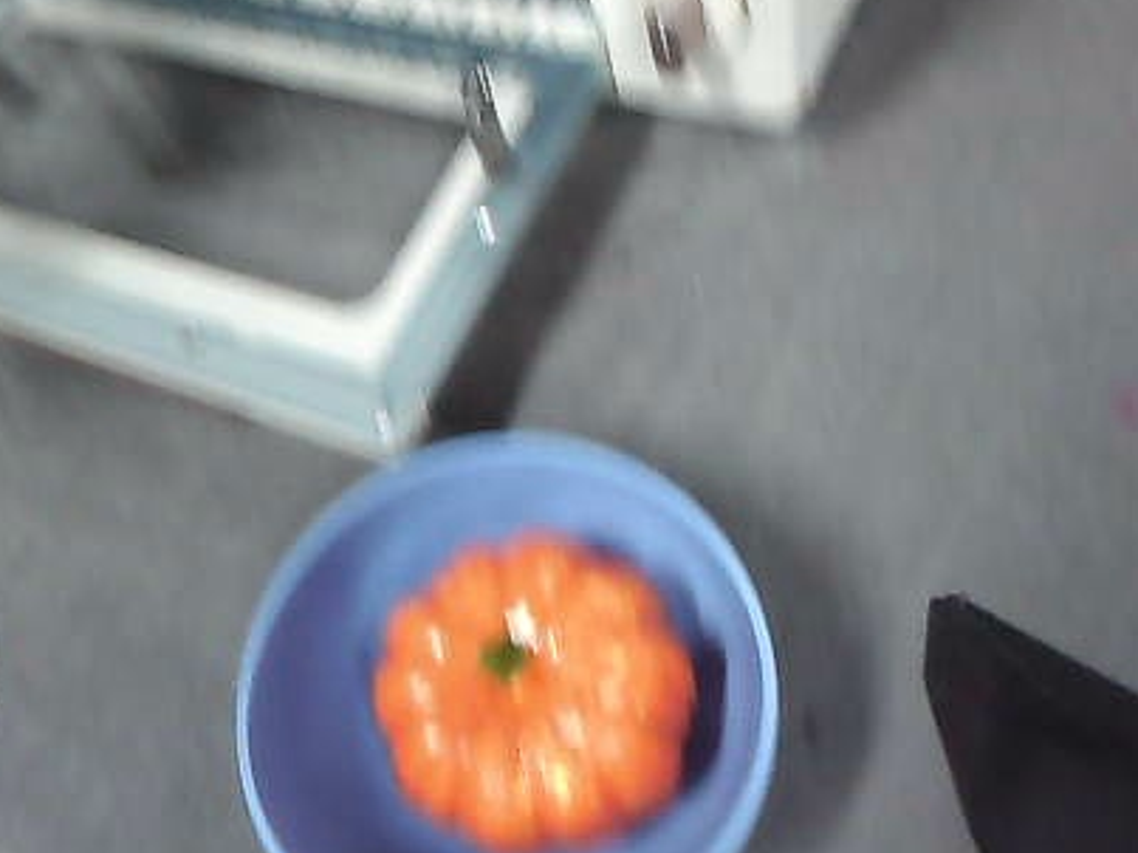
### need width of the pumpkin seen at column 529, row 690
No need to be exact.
8 centimeters

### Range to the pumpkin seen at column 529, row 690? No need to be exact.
31 centimeters

